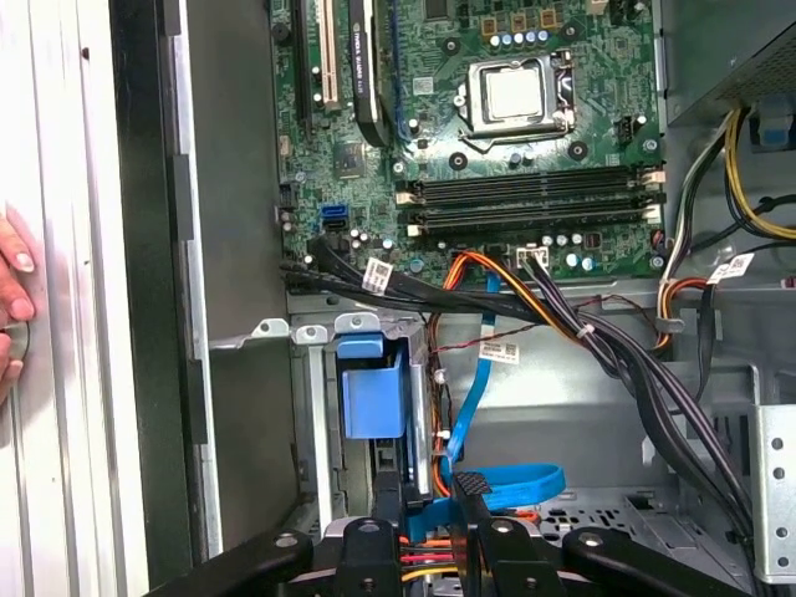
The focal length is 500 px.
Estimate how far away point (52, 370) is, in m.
0.383
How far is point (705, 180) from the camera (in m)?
0.309
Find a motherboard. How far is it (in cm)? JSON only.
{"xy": [449, 127], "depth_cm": 32.1}
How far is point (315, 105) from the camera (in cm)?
32.8
